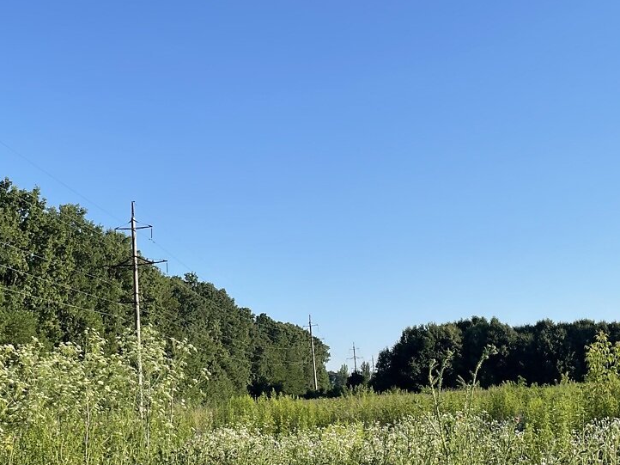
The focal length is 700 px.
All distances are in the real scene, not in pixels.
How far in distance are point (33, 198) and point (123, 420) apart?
2275cm

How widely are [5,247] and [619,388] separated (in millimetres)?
21088

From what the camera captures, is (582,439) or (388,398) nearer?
(582,439)

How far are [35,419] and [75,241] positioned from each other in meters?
24.1

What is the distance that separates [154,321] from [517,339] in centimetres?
2308

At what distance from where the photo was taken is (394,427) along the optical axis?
10.2m

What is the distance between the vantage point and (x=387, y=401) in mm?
17601

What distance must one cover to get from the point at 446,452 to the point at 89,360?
18.6ft

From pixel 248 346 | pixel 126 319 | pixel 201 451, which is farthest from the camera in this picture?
pixel 248 346

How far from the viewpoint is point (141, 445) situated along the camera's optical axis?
21.9 ft

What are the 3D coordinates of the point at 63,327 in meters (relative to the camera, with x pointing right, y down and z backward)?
(-10.47, 4.05, -28.43)

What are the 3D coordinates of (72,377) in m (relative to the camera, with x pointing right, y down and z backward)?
(-3.11, 1.90, -8.71)

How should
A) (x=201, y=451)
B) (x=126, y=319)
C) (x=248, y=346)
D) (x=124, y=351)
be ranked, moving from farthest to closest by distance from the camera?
(x=248, y=346) → (x=126, y=319) → (x=124, y=351) → (x=201, y=451)

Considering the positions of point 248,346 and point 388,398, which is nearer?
point 388,398

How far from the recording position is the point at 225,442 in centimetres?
698

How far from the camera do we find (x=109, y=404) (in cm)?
872

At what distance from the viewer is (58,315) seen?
2772cm

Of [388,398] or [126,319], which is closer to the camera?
[388,398]

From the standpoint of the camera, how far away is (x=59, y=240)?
94.1ft

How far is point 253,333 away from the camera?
54.3 metres

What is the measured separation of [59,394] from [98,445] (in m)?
2.01

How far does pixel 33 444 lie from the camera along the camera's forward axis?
6.72 metres

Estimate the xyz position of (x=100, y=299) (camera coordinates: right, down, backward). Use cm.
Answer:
(-978, 317, -3142)
